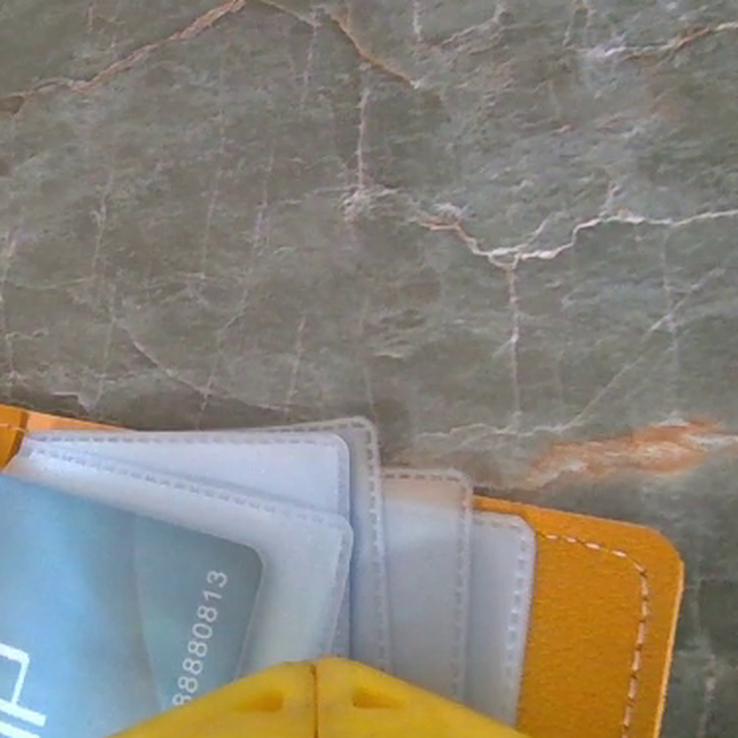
Does aligning the hand with the light blue credit card at <57, 662> involve moving right?
A. Yes
B. No
B.
Please state the horizontal and vertical adjustment that aligns the gripper's axis with the tan-orange card holder at <593, 627>.
A. right: 3.1 cm, then up: 1.2 cm
B. left: 3.1 cm, then up: 1.2 cm
A.
Please report the distance between the lens and the light blue credit card at <57, 662>.
A. 5.3 cm
B. 33.5 cm
C. 9.8 cm
D. 18.2 cm
C.
What's the range from the camera to the tan-orange card holder at <593, 627>?
A. 18.7 cm
B. 8.7 cm
C. 5.9 cm
D. 12.7 cm
B.
